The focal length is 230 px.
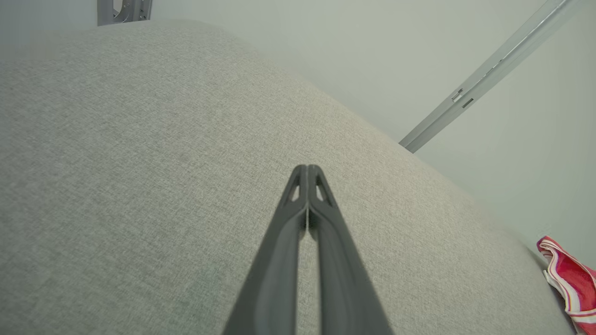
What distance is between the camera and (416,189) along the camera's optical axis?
13.74 inches

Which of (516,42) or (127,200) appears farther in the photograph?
(516,42)

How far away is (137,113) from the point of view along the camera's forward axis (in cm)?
19.5

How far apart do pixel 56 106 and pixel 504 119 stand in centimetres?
95.6

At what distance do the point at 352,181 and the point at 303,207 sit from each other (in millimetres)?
209

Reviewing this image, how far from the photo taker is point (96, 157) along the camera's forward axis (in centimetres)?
15.6

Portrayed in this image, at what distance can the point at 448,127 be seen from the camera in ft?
2.384

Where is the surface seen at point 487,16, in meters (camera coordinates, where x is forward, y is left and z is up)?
(0.545, -0.473, 0.355)

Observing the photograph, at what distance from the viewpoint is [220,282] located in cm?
14.7

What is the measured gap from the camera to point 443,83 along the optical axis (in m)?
0.656

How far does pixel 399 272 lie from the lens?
22.1cm

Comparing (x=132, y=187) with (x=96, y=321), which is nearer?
(x=96, y=321)

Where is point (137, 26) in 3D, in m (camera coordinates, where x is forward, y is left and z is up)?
(0.302, 0.225, 0.182)

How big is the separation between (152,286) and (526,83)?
90.7cm

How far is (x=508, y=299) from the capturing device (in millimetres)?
281

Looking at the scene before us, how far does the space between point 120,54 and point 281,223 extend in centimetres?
28.7

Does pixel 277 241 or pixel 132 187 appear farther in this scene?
pixel 132 187
